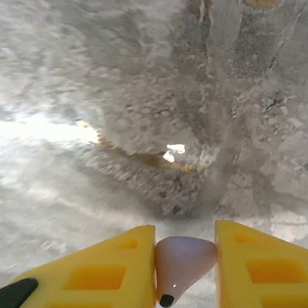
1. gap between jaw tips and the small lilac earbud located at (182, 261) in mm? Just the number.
8
